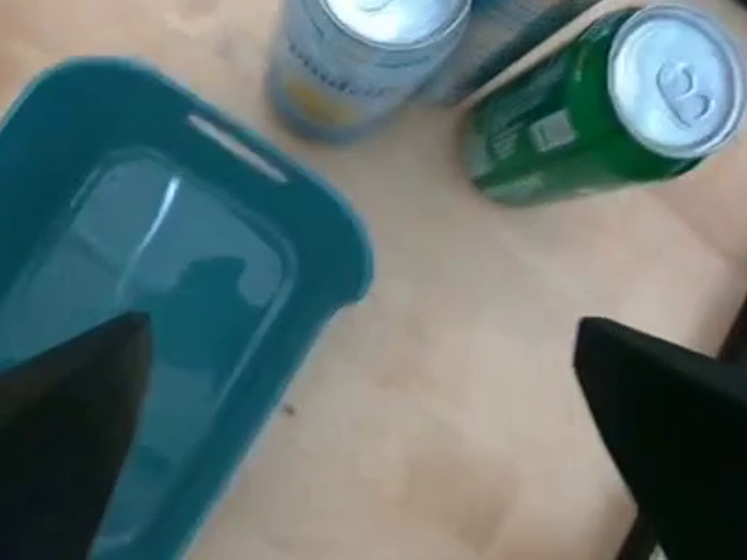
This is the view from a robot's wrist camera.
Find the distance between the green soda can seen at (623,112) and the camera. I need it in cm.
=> 19.9 centimeters
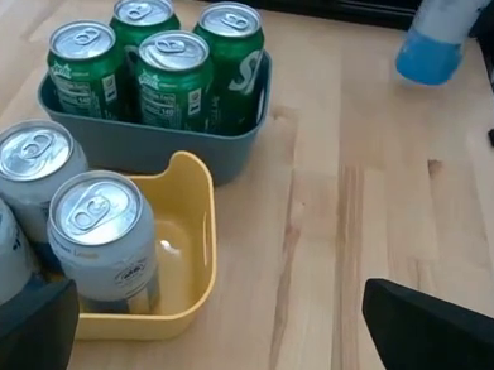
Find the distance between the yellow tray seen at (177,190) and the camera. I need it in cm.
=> 34.9 centimeters
